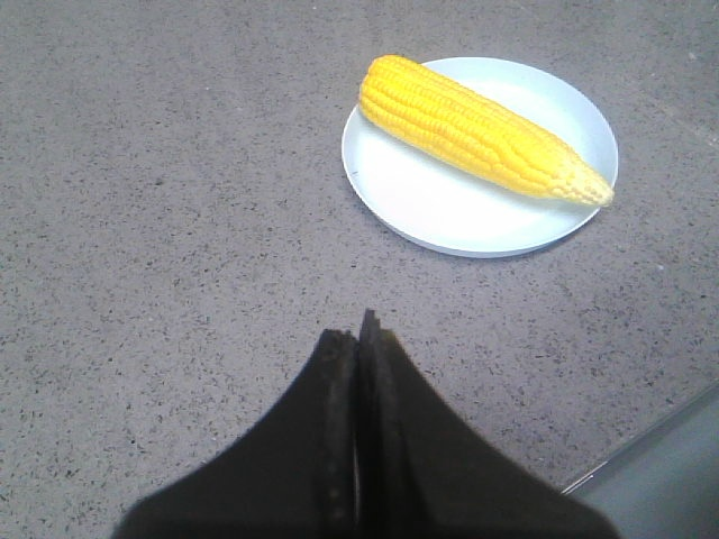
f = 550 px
* **the surface at (636, 317) distance from viewpoint (millimeters):** 316
* **camera distance difference the surface at (56, 328) vs the surface at (420, 517) (millimeters):** 269
* **distance from camera to the surface at (433, 438) (millimeters):** 77
* **front-most of the surface at (182, 270), the surface at (692, 400):** surface at (692, 400)
